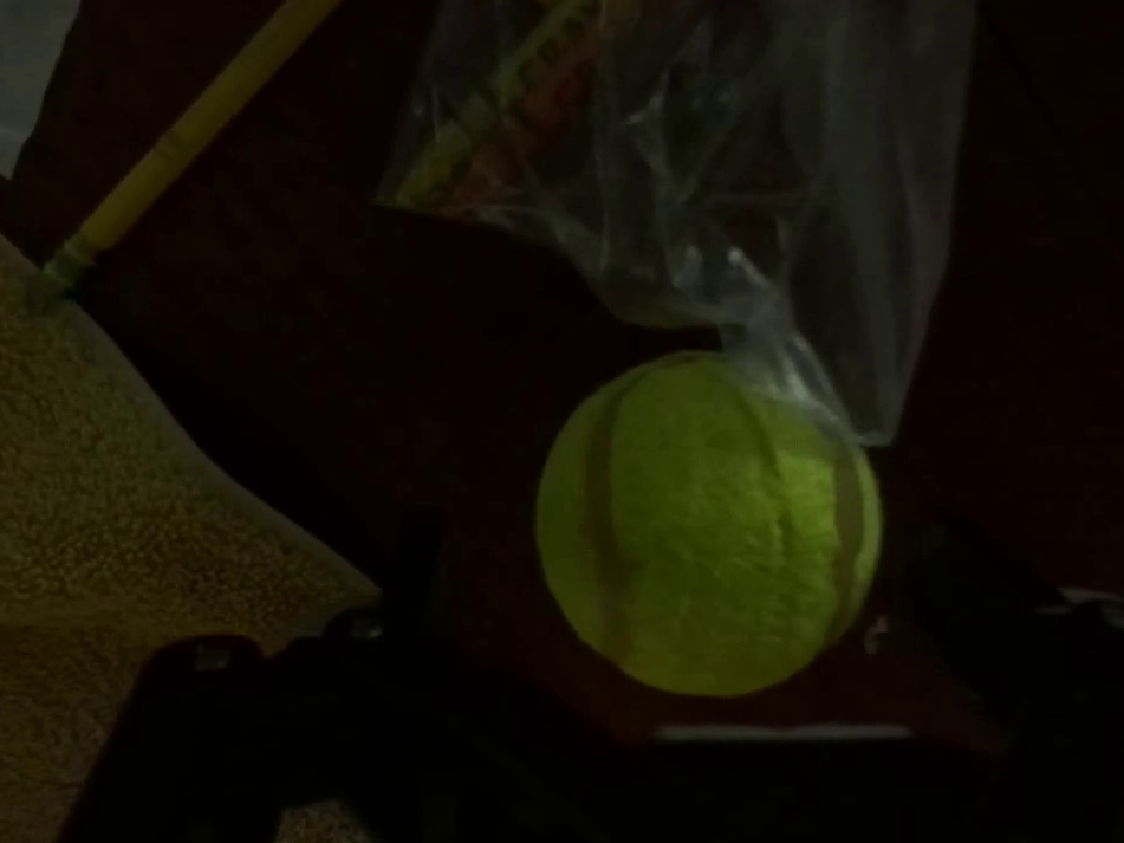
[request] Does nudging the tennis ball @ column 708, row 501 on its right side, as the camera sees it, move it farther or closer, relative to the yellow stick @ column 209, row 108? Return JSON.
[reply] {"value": "closer"}
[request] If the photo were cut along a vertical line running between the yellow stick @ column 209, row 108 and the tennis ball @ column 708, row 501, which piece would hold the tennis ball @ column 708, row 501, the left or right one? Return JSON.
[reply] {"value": "right"}
